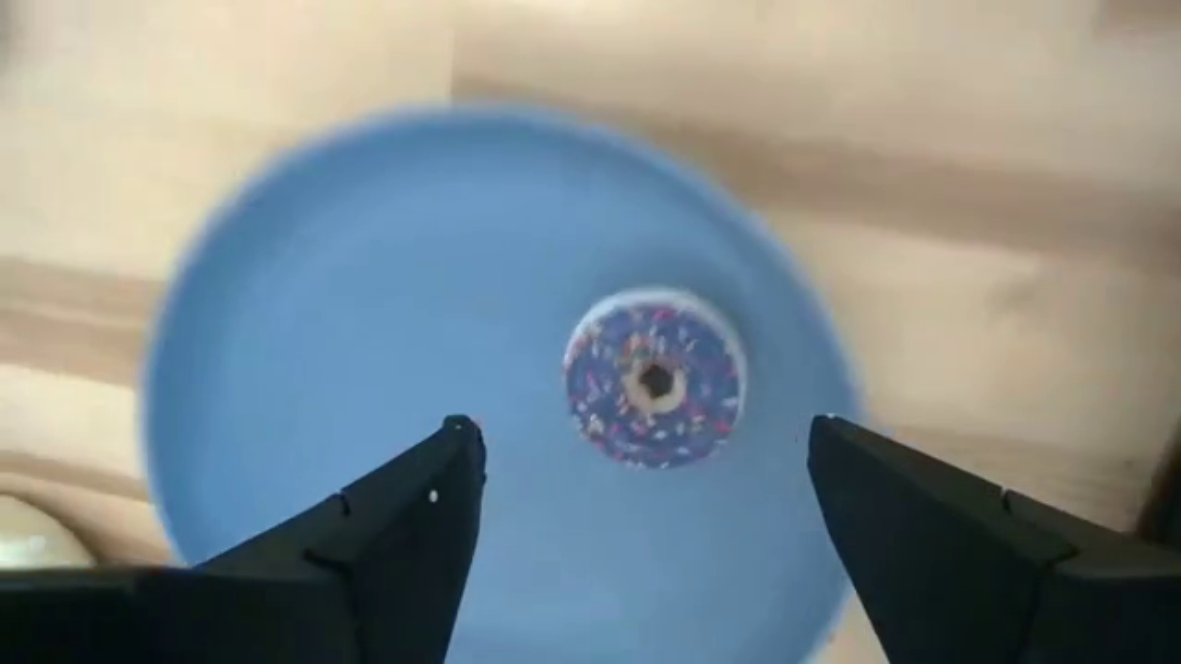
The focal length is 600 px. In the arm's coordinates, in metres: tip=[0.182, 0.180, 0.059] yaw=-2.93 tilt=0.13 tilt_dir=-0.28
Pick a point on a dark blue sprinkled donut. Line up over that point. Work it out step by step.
Dark blue sprinkled donut: at (654, 351)
Where the gripper would land: (655, 348)
Offset right in the picture: about 0.000 m
Offset up in the picture: about 0.000 m
Picture right, in the arm's axes = (cos(yaw), sin(yaw)) = (cos(-2.93), sin(-2.93)) = (-0.978, -0.210)
Picture up, in the arm's axes = (-sin(yaw), cos(yaw)) = (0.210, -0.978)
Move = offset right * picture right + offset up * picture up = 0.000 * (-0.978, -0.210) + 0.000 * (0.210, -0.978) = (0.000, 0.000) m
New position = tip + move = (0.182, 0.180) + (0.000, 0.000) = (0.182, 0.180) m
Distance to move = sqrt(0.000^2 + 0.000^2) = 0.000 m
Lined up already (within 0.02 m)? 0.000 < 0.02, so yes
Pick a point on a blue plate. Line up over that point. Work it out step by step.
Blue plate: at (395, 275)
Where the gripper would land: (655, 348)
Offset right in the picture: about -0.073 m
Offset up in the picture: about 0.017 m
Picture right, in the arm's axes = (cos(yaw), sin(yaw)) = (cos(-2.93), sin(-2.93)) = (-0.978, -0.210)
Picture up, in the arm's axes = (-sin(yaw), cos(yaw)) = (0.210, -0.978)
Move = offset right * picture right + offset up * picture up = -0.073 * (-0.978, -0.210) + 0.017 * (0.210, -0.978) = (0.075, -0.001) m
New position = tip + move = (0.182, 0.180) + (0.075, -0.001) = (0.257, 0.179) m
Distance to move = sqrt(0.075^2 + (-0.001)^2) = 0.075 m
Lined up already (within 0.02 m)? 0.075 >= 0.02, so no
